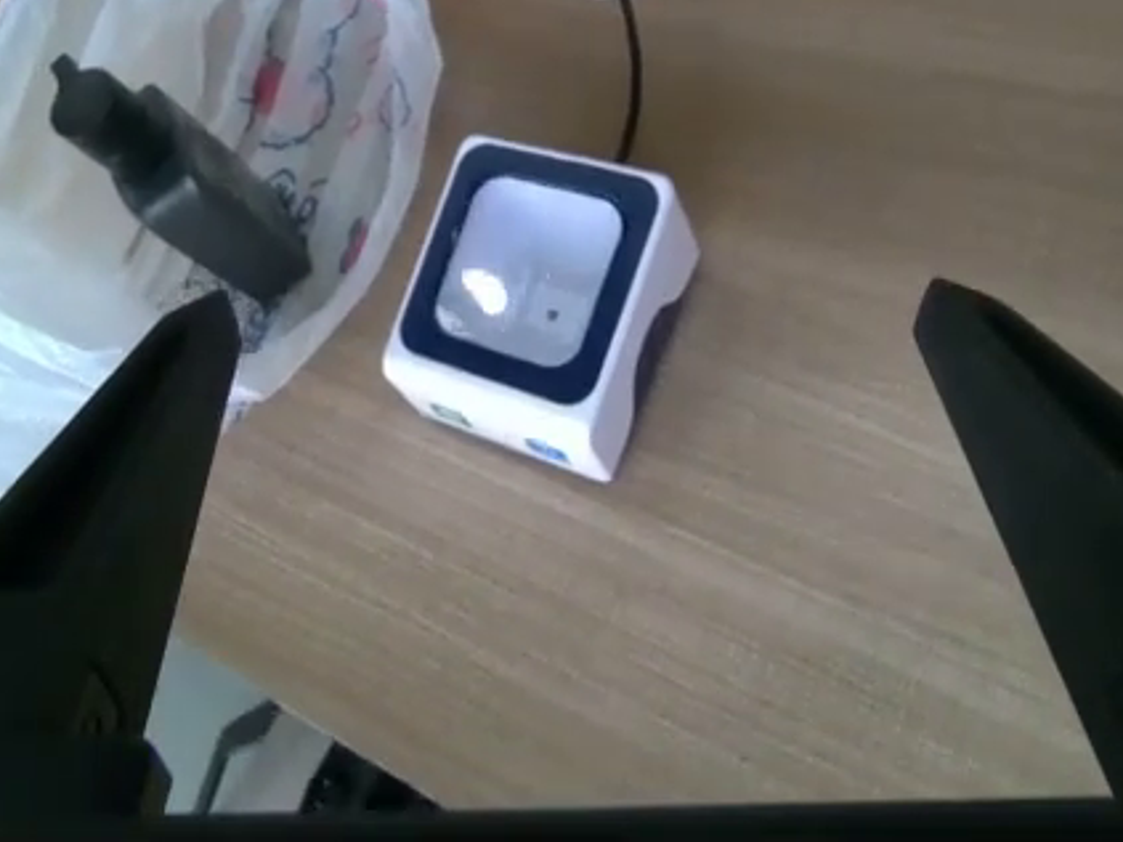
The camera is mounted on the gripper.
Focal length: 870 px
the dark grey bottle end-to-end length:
0.140 m
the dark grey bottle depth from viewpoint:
0.370 m
